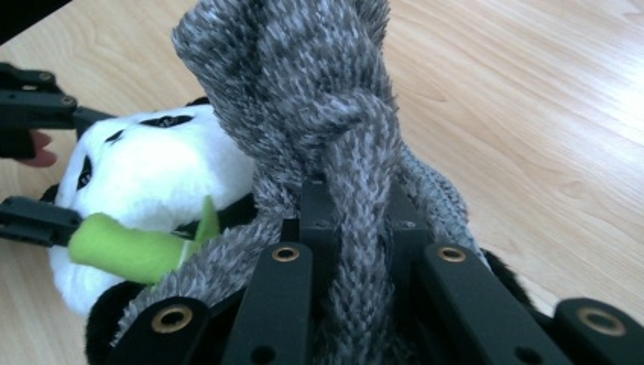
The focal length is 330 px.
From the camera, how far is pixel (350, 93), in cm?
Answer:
Its depth is about 9.0 cm.
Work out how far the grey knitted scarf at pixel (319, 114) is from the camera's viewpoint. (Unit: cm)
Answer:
It's about 8.9 cm away.
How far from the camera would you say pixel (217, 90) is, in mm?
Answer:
Close to 101 mm.
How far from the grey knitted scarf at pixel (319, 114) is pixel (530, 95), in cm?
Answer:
22.8 cm or so.
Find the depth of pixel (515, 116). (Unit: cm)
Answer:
Its depth is about 24.1 cm.
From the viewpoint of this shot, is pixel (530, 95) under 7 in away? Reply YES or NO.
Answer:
NO
